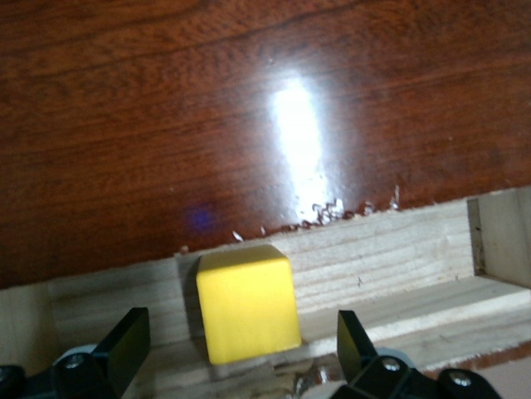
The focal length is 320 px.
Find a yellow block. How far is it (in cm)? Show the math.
Position in the image: (246, 290)
Opposite edges: (240, 249), (256, 355)
Size in the image = √((256 − 240)² + (355 − 249)²) = 107 px
Real size ≈ 5.9 cm
Distance = focal length × real size ÷ size in the image = 320 × 5.9 ÷ 107 = 17.6 cm
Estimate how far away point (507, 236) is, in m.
0.223
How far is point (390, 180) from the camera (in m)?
0.142
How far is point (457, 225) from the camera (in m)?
0.243
